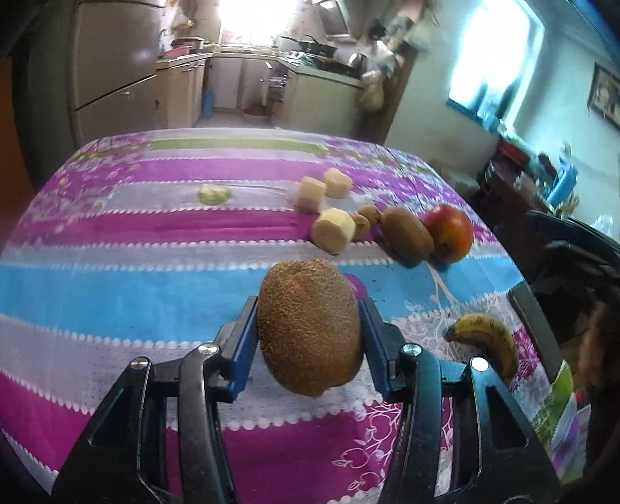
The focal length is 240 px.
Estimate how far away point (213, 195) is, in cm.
24.1
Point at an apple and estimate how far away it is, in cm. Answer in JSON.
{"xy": [448, 225], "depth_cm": 21.6}
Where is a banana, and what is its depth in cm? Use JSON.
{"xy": [483, 331], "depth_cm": 16.4}
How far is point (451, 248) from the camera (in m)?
0.219
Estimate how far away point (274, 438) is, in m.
0.105
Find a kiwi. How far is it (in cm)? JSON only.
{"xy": [306, 317], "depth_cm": 9.2}
